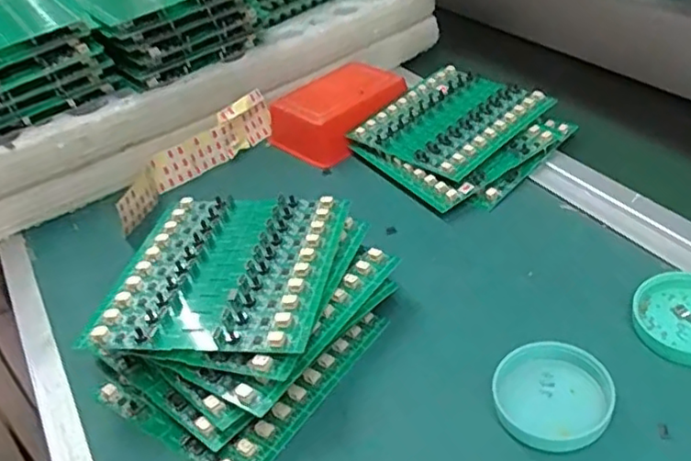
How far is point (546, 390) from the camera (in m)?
0.341
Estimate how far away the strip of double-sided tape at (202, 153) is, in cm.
57.0
